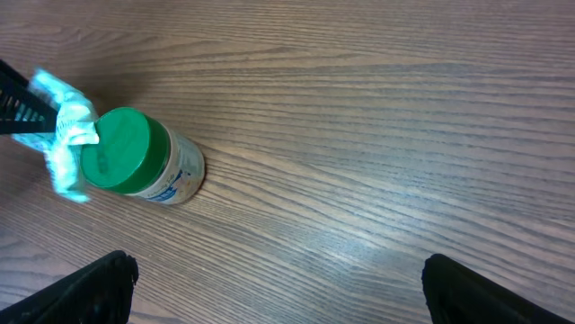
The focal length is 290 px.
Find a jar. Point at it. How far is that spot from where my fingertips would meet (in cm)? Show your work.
Where the fingertips would meet: pixel (284, 267), depth ≈ 9.5 cm
Jar: pixel (142, 163), depth ≈ 21.4 cm
Ahead = object depth - fingertip depth = 21.4 - 9.5 = 11.9 cm
Right of the fingertips ≈ -10.5 cm
Down from the fingertips ≈ -3.3 cm
Straight-line distance = √(ahead² + right² + down²) = √(11.9² + (-10.5)² + (-3.3)²) = 16.2 cm
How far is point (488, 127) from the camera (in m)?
0.235
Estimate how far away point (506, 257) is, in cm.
20.6
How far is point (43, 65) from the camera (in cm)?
41.9
